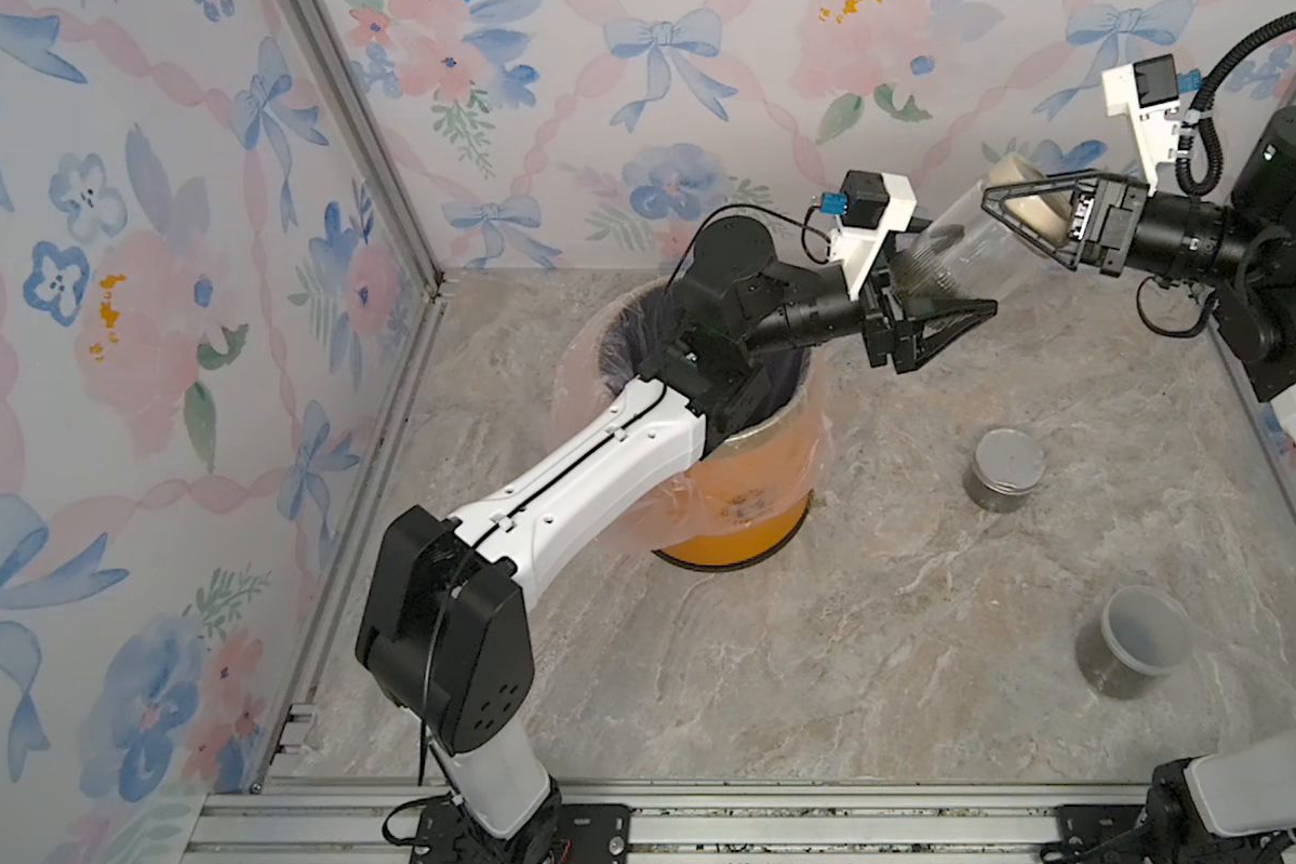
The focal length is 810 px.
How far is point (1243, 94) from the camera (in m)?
1.032
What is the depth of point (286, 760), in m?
0.824
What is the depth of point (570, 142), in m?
1.090
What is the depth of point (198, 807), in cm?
77.6
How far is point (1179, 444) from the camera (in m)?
1.049
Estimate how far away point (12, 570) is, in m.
0.567
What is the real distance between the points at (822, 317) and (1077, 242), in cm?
18.9
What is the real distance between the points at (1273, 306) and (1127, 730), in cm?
53.7
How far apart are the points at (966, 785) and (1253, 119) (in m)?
0.888
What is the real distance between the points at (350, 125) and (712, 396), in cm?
73.1
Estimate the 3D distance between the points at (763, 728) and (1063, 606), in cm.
36.1
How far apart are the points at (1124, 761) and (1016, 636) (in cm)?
15.2
